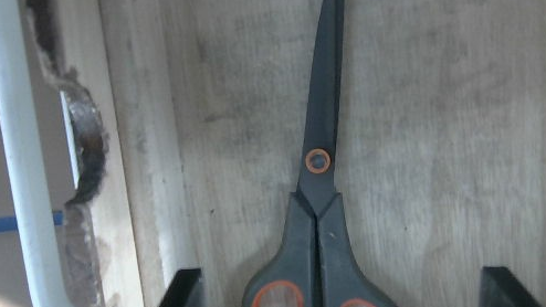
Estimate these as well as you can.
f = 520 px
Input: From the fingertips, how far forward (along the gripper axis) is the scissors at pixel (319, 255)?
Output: 2.4 inches.
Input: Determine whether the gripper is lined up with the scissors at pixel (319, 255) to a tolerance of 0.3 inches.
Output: Nope.
